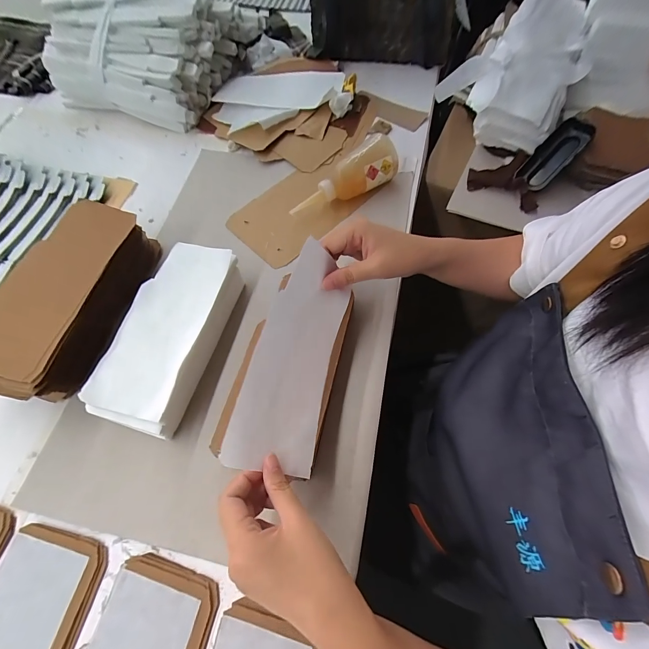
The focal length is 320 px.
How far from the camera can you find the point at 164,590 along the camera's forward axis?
29.6cm

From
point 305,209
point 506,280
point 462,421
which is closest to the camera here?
point 462,421

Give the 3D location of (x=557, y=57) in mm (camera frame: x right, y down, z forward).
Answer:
(364, -416, 495)

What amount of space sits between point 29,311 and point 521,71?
0.740 meters

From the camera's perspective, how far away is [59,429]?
36.9 centimetres

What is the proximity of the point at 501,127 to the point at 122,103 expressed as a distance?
0.637m

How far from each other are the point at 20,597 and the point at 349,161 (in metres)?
0.601

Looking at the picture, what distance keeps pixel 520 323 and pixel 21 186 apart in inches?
29.18

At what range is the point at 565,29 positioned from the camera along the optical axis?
20.01 inches

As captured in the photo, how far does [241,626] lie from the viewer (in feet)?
0.922

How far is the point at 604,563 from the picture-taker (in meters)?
0.186

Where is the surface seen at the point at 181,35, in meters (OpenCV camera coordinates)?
(-0.230, -0.467, 0.513)

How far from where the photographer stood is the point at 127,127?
1.868ft

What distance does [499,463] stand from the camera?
0.887 ft

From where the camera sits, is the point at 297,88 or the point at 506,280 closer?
the point at 506,280

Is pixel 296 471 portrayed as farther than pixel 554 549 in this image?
Yes

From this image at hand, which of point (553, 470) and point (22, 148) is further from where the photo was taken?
point (22, 148)

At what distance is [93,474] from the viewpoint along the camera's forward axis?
356 mm

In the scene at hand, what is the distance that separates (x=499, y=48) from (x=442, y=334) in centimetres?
56.4

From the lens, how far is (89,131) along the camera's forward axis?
0.577m

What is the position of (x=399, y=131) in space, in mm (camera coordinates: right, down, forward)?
(132, -340, 560)

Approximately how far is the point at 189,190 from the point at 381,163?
12.18 inches

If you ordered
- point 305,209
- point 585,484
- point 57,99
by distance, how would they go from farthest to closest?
point 57,99 → point 305,209 → point 585,484
